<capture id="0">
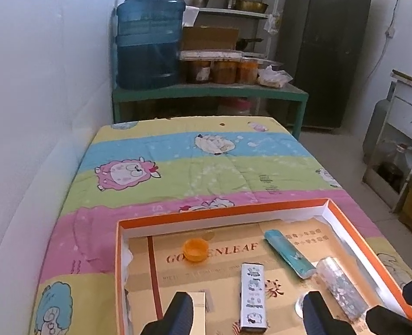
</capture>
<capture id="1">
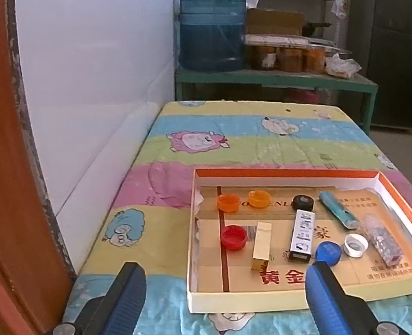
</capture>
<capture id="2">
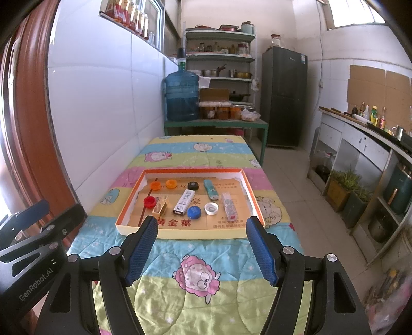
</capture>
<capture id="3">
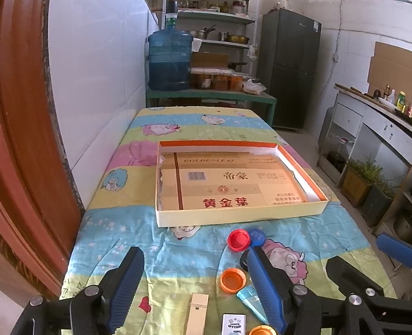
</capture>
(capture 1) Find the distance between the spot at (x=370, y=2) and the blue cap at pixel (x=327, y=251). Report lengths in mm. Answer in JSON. {"answer_mm": 2082}
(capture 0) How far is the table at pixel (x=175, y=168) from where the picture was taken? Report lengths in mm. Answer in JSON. {"answer_mm": 483}
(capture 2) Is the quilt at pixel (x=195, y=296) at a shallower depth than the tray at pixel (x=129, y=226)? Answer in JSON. {"answer": true}
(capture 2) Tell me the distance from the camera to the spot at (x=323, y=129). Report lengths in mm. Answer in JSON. {"answer_mm": 1119}
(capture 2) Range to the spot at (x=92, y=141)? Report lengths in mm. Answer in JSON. {"answer_mm": 358}
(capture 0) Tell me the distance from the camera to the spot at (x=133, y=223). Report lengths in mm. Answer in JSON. {"answer_mm": 313}
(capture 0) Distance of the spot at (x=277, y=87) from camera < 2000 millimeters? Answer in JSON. {"answer": true}
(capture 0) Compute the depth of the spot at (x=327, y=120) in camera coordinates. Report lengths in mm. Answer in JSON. {"answer_mm": 2177}
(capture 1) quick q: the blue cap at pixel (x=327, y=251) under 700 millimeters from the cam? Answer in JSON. {"answer": true}
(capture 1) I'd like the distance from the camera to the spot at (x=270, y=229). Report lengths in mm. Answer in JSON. {"answer_mm": 359}
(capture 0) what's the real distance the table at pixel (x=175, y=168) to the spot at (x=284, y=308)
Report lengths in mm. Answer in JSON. {"answer_mm": 315}
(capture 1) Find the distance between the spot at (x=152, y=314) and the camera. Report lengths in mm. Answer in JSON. {"answer_mm": 279}
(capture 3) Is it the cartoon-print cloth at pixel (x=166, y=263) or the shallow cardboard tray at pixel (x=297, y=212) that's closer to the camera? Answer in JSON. {"answer": "cartoon-print cloth"}
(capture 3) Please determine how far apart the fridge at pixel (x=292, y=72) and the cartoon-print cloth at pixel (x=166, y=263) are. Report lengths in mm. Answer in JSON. {"answer_mm": 2329}
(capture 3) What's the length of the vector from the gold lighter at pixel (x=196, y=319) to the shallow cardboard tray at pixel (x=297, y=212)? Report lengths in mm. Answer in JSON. {"answer_mm": 238}
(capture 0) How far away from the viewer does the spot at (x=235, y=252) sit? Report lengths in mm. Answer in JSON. {"answer_mm": 307}
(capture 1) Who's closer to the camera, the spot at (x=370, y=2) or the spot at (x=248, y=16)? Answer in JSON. {"answer": "spot at (x=248, y=16)"}
